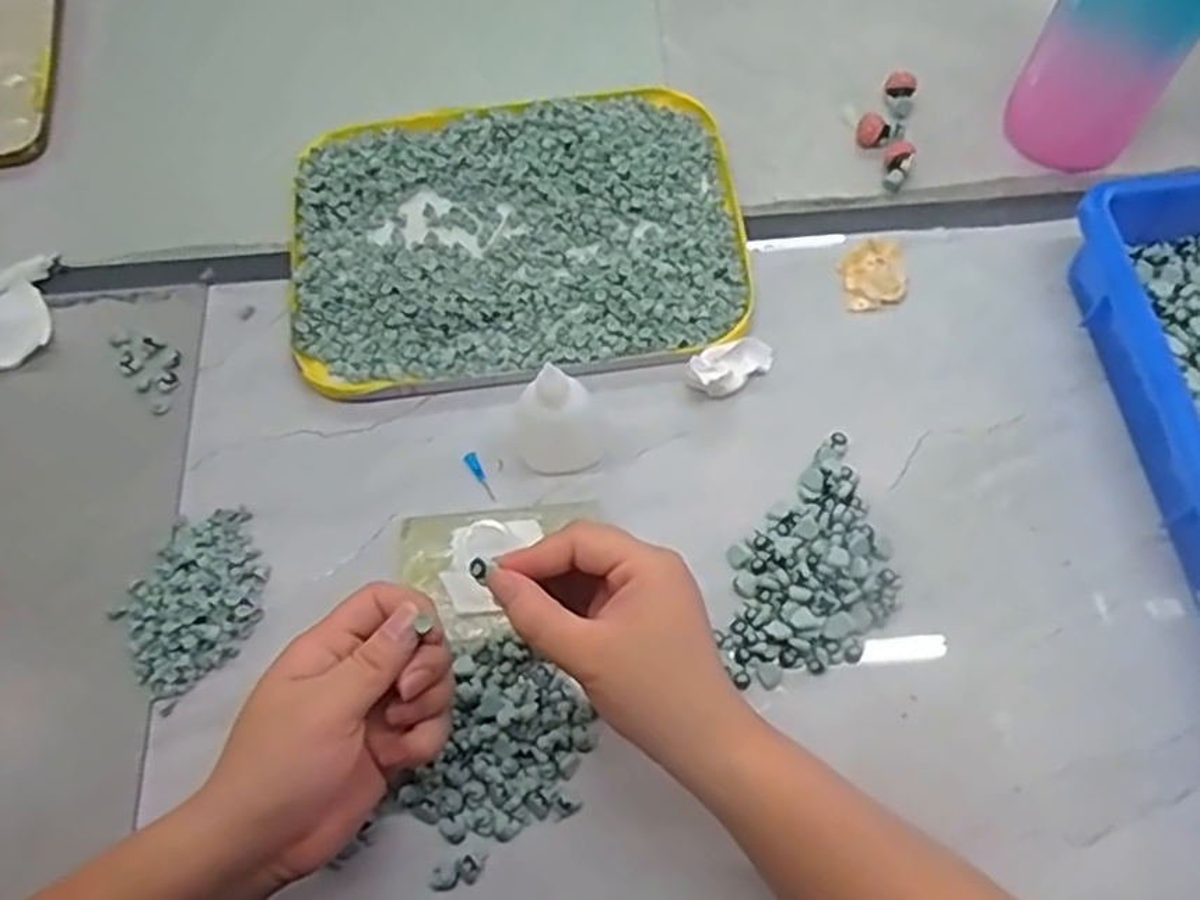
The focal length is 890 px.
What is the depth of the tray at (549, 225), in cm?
55.7
